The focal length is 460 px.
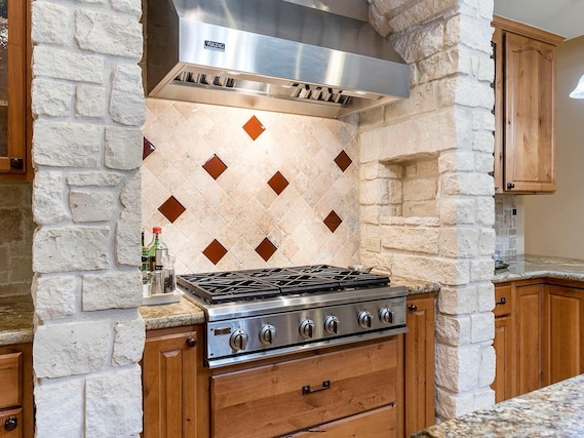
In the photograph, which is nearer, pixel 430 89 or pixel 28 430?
pixel 28 430

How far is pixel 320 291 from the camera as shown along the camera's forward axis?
6.62ft

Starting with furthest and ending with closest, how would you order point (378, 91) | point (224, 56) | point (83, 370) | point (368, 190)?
point (368, 190) → point (378, 91) → point (224, 56) → point (83, 370)

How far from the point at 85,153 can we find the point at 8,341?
2.06 feet

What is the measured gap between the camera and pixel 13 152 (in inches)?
65.9

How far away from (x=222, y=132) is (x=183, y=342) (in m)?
1.17

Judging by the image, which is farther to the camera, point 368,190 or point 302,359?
point 368,190

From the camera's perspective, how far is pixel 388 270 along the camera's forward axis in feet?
8.70

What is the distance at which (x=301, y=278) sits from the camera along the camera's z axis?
7.18 feet

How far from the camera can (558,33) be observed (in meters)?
3.34

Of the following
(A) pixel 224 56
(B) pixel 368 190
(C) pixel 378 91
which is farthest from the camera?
(B) pixel 368 190

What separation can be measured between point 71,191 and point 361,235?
1840 millimetres

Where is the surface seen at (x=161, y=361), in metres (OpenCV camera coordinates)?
(-0.46, 0.51, 1.65)

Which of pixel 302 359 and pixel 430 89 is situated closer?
pixel 302 359

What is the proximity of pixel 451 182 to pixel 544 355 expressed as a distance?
1.49 meters

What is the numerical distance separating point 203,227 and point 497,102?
2104mm

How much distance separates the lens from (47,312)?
1.39 m

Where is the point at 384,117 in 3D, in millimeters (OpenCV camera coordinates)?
(539, -592, 2671)

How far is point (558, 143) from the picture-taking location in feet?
13.7

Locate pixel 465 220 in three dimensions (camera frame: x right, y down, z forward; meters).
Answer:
(0.85, 0.01, 2.24)

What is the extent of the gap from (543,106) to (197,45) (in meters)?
2.57

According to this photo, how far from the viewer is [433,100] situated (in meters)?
2.32

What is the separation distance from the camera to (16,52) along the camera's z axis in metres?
1.67
